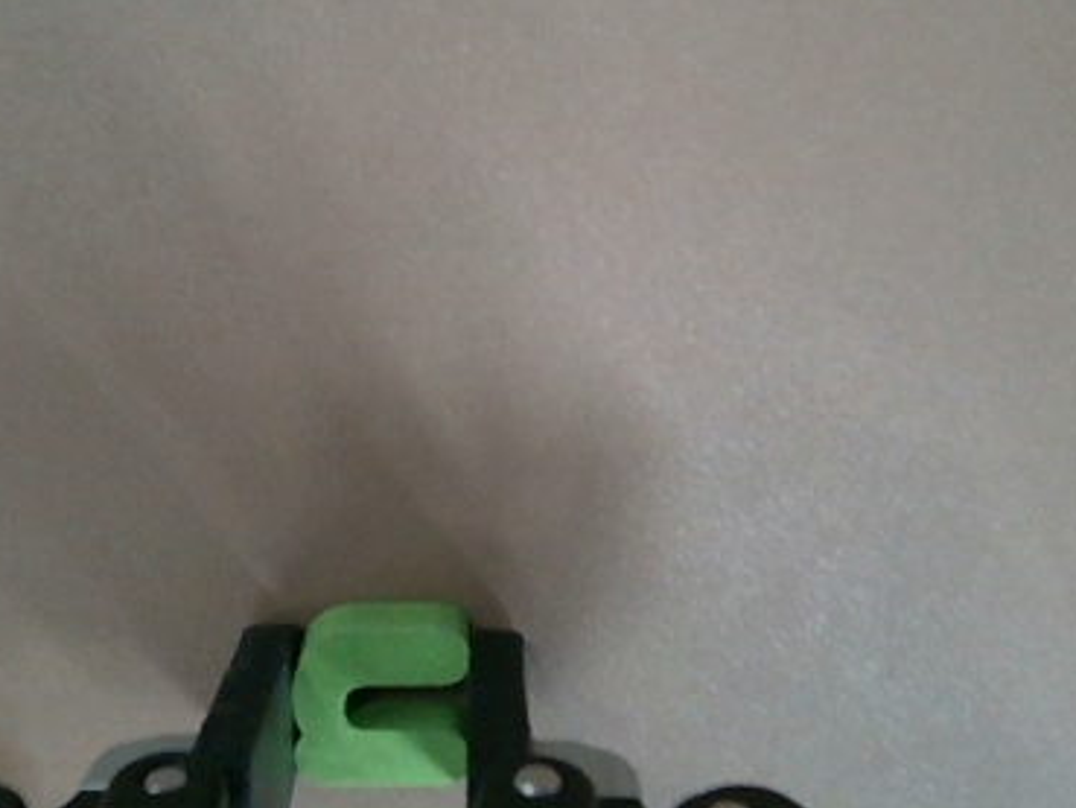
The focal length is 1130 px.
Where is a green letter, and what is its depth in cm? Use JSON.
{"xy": [380, 695], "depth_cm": 15.5}
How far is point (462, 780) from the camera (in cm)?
16.2
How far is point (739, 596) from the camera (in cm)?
15.8
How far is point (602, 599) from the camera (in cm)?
15.8
